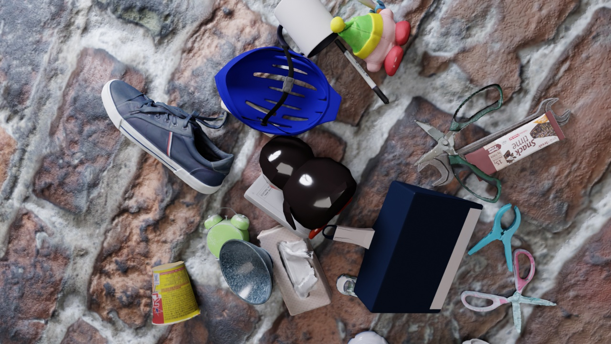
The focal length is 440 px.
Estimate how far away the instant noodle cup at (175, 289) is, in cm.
92.2
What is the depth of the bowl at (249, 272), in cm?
85.0
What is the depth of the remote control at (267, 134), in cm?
85.5
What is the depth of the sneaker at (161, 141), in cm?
84.3
